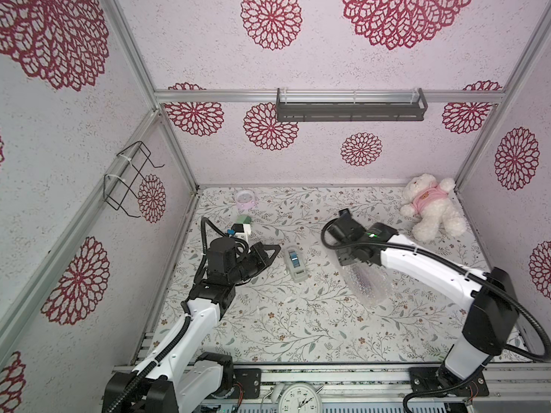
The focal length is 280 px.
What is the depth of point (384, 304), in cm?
89.8
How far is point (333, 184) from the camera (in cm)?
127.2
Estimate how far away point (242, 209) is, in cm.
114.9
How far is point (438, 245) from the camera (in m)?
1.045
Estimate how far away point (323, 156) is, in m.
1.178
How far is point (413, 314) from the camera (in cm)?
87.9
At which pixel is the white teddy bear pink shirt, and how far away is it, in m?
(428, 200), 1.070 m
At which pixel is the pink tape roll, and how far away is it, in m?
(246, 201), 1.151 m
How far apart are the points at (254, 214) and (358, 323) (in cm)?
58.1
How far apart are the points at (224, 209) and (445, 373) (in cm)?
93.2
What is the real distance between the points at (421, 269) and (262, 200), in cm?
81.0
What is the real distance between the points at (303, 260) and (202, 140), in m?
0.617
